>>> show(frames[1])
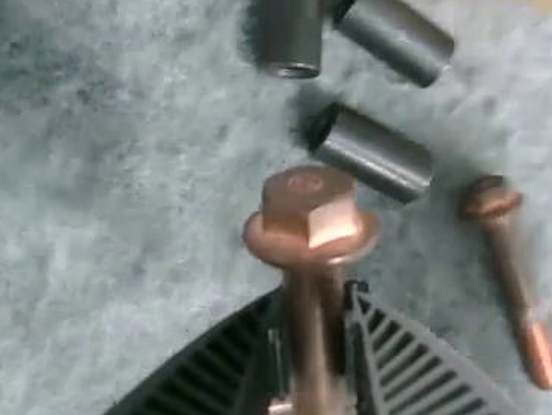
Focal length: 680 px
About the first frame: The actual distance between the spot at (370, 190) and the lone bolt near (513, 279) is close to 5.6 cm.
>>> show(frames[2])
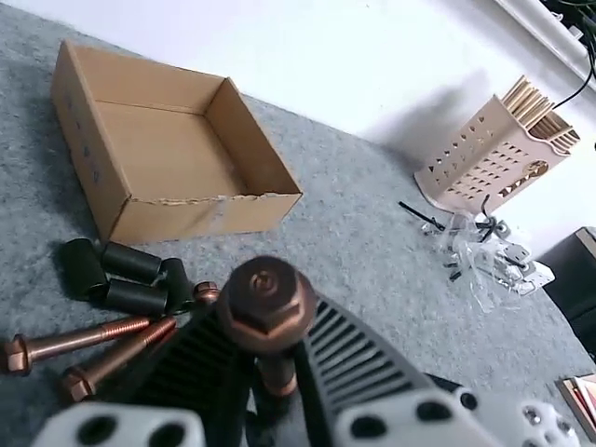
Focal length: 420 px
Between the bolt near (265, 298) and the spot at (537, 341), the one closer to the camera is the bolt near (265, 298).
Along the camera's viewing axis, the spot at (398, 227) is 51.6 cm out.
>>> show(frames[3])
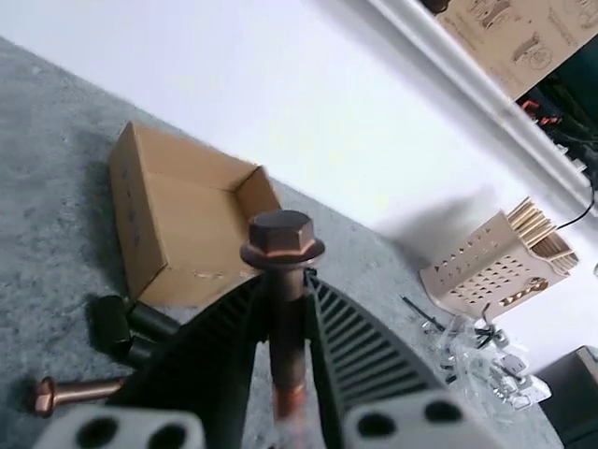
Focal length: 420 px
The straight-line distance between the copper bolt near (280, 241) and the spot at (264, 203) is 33.3 cm.
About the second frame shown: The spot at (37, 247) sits 25.0 cm from the camera.
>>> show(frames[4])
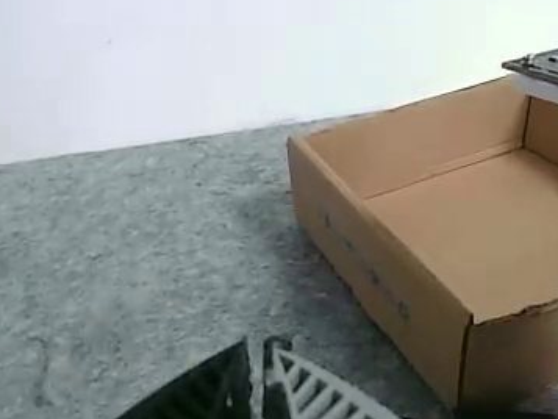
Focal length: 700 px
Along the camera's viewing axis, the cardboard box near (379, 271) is 27.9 cm out.
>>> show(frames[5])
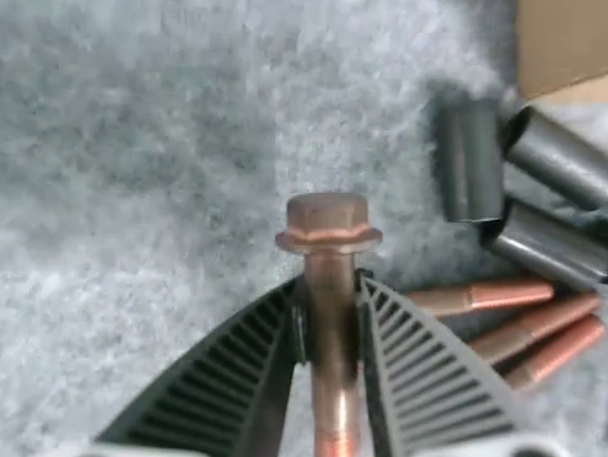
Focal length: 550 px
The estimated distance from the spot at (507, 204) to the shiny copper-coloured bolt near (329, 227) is 7.3 cm.
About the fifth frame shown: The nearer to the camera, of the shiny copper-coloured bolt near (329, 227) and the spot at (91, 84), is the shiny copper-coloured bolt near (329, 227).
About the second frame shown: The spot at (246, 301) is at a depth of 10.1 cm.
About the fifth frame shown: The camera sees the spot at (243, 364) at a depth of 10.4 cm.
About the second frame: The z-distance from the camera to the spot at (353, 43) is 51.3 cm.
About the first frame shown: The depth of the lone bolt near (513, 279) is 21.4 cm.
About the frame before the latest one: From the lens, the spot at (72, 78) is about 44.8 cm away.
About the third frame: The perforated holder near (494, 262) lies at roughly 58.4 cm from the camera.
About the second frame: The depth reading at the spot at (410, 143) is 68.4 cm.
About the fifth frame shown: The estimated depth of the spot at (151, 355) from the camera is 16.5 cm.
